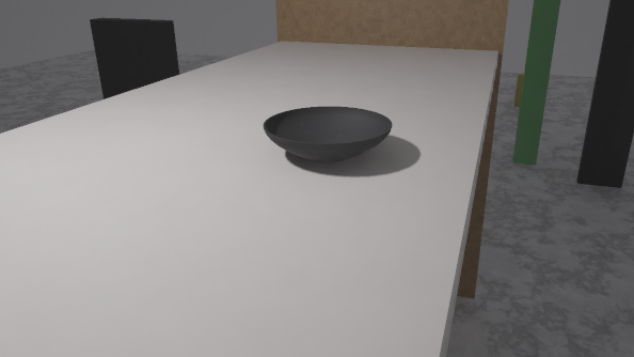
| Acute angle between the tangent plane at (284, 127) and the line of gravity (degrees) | 47 |
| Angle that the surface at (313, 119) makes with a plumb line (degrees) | 44 |
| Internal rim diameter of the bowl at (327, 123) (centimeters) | 14 |
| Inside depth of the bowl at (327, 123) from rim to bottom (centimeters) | 3 |
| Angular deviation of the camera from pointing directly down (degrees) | 67 |
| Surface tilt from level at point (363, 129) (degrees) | 37 |
